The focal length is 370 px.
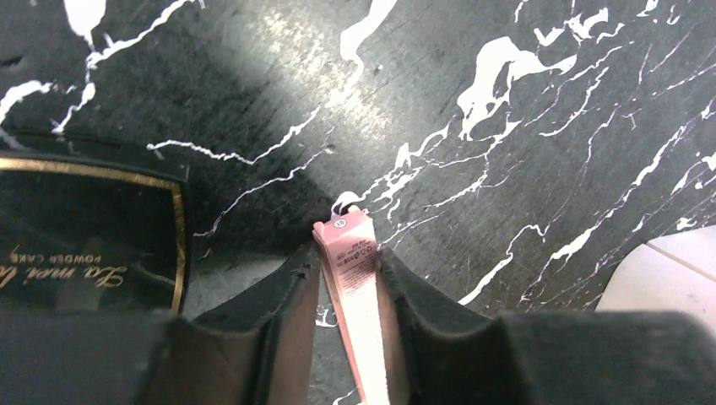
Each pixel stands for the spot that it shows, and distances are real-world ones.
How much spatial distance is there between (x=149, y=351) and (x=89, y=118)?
99mm

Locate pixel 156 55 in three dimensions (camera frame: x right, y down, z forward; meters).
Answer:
(-0.055, -0.042, 0.102)

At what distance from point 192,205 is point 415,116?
0.087 m

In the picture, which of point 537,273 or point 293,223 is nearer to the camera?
point 293,223

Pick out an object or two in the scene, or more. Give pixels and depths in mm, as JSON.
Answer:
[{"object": "pink flat palette", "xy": [356, 278], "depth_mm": 147}, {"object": "dark square compact", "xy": [84, 224], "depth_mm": 98}]

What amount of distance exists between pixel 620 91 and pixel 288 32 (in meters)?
0.156

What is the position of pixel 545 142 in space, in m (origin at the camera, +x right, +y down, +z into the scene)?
(0.089, -0.029, 0.167)

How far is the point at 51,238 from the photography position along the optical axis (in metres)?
0.096

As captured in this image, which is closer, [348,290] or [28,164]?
[28,164]

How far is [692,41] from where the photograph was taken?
170 mm

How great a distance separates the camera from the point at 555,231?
0.200 metres

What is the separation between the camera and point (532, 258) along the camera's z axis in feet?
0.670

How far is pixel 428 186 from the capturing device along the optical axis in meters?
0.156

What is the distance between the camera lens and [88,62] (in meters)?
0.097

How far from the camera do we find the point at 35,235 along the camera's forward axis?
0.095m

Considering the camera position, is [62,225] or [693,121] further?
[693,121]

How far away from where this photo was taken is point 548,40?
143mm

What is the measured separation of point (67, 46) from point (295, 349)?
0.098 metres
